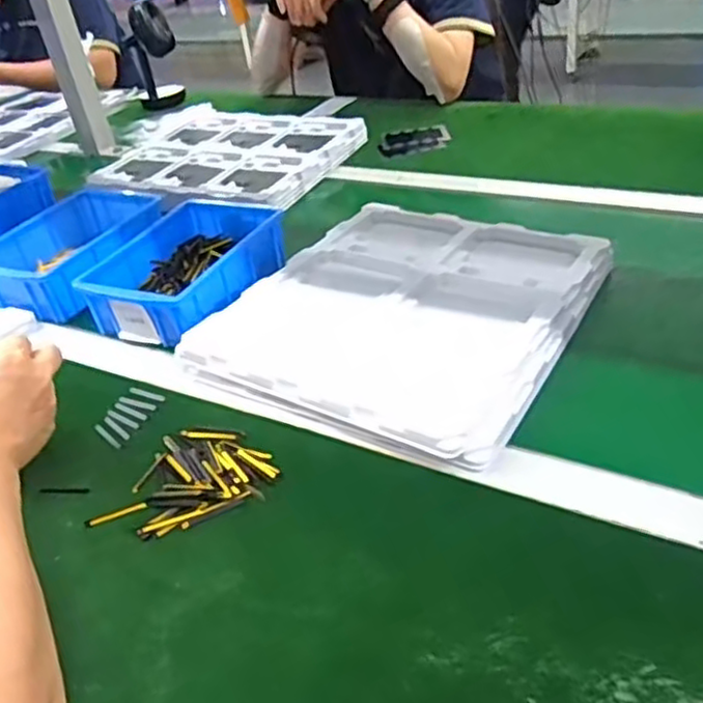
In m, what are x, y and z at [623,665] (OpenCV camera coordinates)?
(0.144, 0.166, 0.386)

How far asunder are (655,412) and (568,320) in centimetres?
10.2

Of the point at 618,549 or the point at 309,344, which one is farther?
the point at 309,344

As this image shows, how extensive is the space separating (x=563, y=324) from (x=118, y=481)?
38.1 cm

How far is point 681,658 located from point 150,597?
0.306 metres

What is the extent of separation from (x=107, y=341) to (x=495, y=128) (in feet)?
2.102

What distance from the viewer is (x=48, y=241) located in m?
0.846

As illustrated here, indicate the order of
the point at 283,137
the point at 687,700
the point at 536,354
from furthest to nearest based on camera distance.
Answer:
the point at 283,137 → the point at 536,354 → the point at 687,700

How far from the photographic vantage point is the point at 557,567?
17.51 inches

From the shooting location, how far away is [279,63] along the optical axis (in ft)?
4.152

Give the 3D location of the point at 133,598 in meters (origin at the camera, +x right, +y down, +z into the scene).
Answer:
(-0.136, 0.154, 0.452)

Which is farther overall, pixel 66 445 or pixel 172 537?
pixel 66 445

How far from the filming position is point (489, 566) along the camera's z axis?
45.0 centimetres

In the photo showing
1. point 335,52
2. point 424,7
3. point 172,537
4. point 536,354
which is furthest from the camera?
point 335,52

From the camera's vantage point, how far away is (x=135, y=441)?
22.56 inches

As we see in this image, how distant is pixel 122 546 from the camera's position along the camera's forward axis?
1.591 ft

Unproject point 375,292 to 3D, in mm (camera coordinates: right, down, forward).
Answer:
(23, -55, 673)

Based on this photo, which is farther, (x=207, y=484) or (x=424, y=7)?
(x=424, y=7)

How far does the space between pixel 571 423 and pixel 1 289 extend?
1.909ft

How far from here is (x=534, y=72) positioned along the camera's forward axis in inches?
78.58

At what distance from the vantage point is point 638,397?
587 mm

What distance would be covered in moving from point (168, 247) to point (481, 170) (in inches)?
17.28

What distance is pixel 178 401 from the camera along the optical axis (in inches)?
23.86
